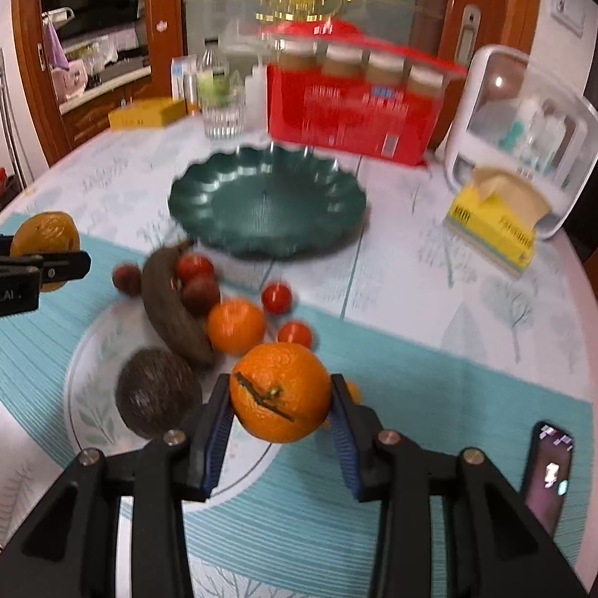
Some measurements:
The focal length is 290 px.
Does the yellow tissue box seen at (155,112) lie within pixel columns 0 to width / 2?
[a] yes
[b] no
a
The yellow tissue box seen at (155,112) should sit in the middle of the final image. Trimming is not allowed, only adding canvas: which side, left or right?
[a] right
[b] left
b
